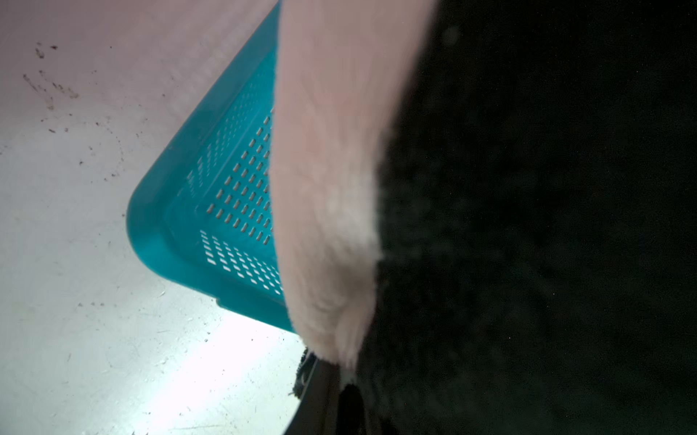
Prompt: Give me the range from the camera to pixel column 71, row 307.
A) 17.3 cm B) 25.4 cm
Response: A)

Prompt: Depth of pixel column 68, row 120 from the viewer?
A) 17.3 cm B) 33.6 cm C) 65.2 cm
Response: A)

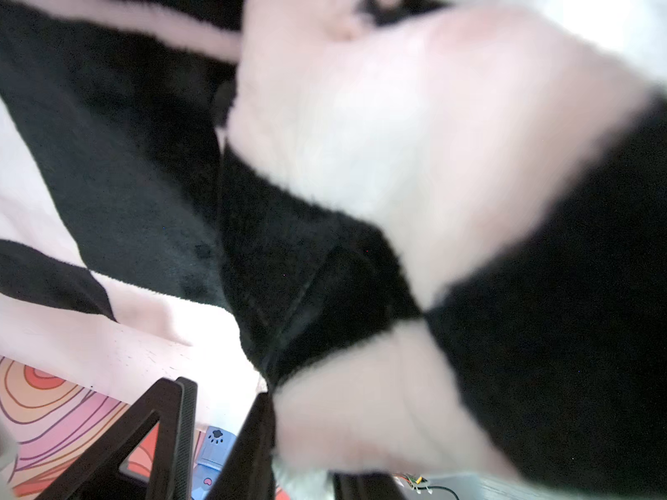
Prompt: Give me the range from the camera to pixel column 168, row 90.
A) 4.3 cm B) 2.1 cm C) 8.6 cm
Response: C)

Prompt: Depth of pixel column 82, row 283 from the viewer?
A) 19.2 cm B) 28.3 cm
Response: A)

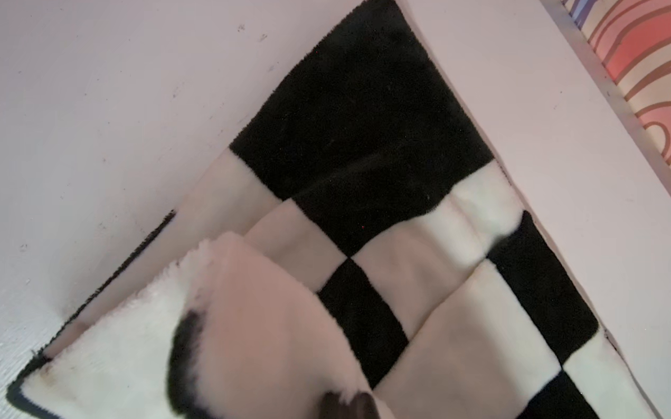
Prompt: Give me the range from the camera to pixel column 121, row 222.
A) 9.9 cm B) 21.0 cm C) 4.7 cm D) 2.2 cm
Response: B)

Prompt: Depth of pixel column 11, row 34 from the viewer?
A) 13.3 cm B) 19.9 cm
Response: B)

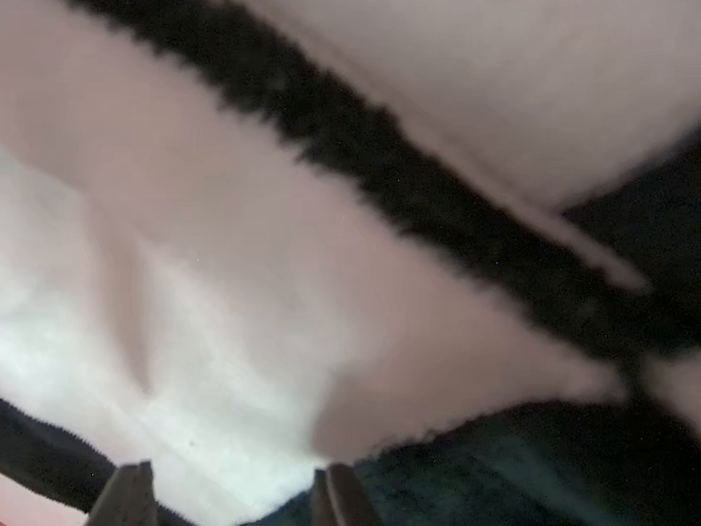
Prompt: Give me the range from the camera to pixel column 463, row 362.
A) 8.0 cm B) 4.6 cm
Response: A)

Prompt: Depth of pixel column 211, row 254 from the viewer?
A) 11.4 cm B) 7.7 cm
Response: B)

